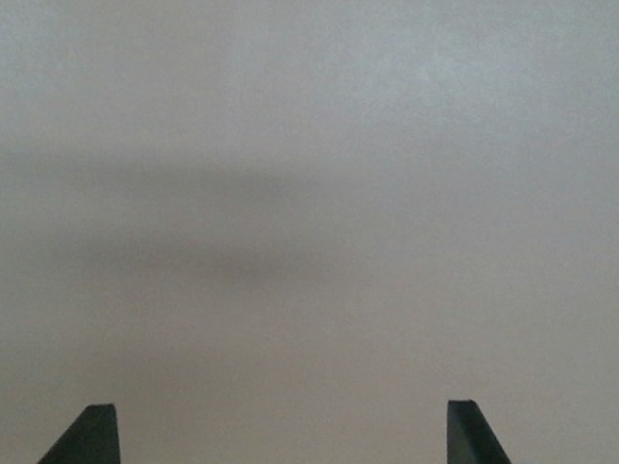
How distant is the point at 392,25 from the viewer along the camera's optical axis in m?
0.549

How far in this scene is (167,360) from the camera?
645 mm

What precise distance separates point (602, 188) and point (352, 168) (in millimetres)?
261

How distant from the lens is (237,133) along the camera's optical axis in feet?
1.911

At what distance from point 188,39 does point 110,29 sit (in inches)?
3.20

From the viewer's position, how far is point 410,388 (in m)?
0.636

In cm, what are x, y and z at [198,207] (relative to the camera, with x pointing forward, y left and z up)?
(60.3, 11.8, 2.7)

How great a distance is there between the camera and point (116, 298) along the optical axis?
2.071 ft

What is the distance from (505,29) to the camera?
1.780 ft

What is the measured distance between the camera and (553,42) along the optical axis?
1.780 feet

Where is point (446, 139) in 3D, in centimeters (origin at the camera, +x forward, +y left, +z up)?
(57.1, -14.1, 9.6)

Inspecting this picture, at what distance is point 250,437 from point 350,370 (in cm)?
14.3

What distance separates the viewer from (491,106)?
0.561 meters

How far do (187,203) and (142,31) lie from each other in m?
0.183

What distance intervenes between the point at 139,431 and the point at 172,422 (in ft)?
0.139

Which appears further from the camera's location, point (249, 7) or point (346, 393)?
point (346, 393)

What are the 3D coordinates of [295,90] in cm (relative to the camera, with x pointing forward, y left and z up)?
(56.9, 1.4, 14.6)

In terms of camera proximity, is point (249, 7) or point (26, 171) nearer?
point (249, 7)

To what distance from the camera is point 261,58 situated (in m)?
0.563

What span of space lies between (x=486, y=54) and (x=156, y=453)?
580mm

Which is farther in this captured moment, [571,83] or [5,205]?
[5,205]
